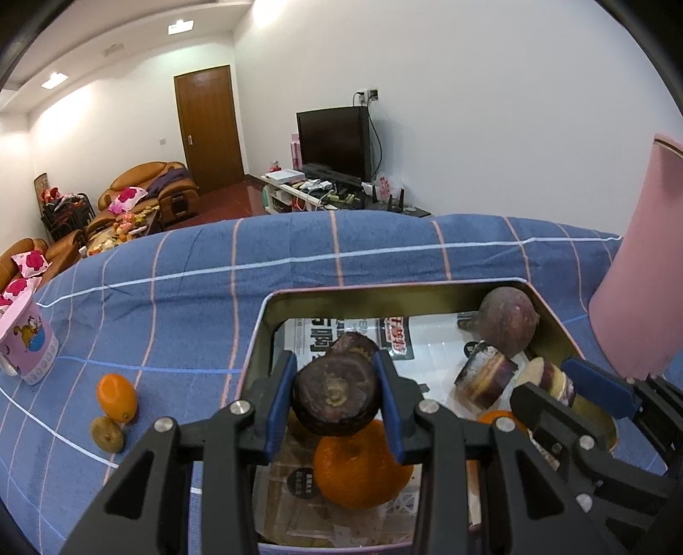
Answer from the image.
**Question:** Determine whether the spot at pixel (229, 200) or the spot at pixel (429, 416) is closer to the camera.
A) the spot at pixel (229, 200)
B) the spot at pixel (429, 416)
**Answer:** B

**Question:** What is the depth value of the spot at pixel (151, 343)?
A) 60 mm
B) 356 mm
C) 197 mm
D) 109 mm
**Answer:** C

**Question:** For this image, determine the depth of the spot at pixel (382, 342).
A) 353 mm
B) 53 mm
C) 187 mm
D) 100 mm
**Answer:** C

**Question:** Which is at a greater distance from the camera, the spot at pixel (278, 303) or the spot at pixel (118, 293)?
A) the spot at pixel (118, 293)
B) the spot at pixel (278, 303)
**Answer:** A

